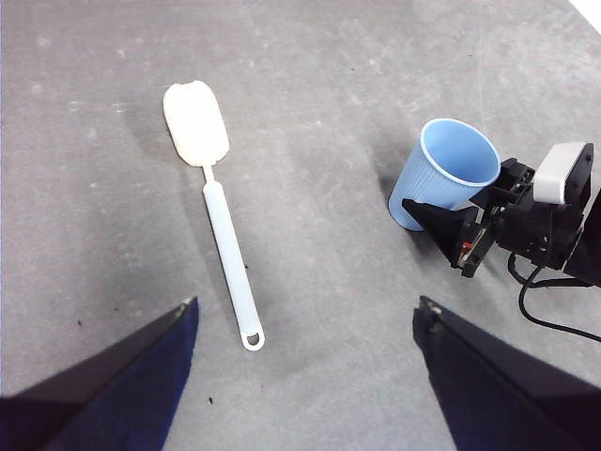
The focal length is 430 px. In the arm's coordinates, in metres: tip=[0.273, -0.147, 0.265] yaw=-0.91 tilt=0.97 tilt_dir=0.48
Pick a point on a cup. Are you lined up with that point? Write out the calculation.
Cup: pixel (454, 162)
Where the gripper would land, going straight down: (229, 434)
Gap right in the picture ~ 0.211 m
Gap up in the picture ~ 0.263 m
Picture right, in the arm's axes = (cos(yaw), sin(yaw)) = (cos(-0.91), sin(-0.91)) = (0.614, -0.790)
Picture up, in the arm's axes = (-sin(yaw), cos(yaw)) = (0.790, 0.614)
Move = gap right * picture right + gap up * picture up = 0.211 * (0.614, -0.790) + 0.263 * (0.790, 0.614) = (0.337, -0.005) m
Target = tip + move = (0.273, -0.147) + (0.337, -0.005) = (0.610, -0.152) m
Length of the move = sqrt(0.337**2 + (-0.005)**2) = 0.337 m
Lined up (within 0.02 m)? 0.337 >= 0.02, so no
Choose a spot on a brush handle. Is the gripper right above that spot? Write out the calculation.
Brush handle: pixel (249, 323)
Where the gripper would land, going straight down: (229, 434)
Gap right in the picture ~ 0.007 m
Gap up in the picture ~ 0.084 m
Picture right, in the arm's axes = (cos(yaw), sin(yaw)) = (cos(-0.91), sin(-0.91)) = (0.614, -0.790)
Picture up, in the arm's axes = (-sin(yaw), cos(yaw)) = (0.790, 0.614)
Move = gap right * picture right + gap up * picture up = 0.007 * (0.614, -0.790) + 0.084 * (0.790, 0.614) = (0.071, 0.046) m
Target = tip + move = (0.273, -0.147) + (0.071, 0.046) = (0.344, -0.101) m
Length of the move = sqrt(0.071**2 + 0.046**2) = 0.085 m
Lined up (within 0.02 m)? 0.085 >= 0.02, so no
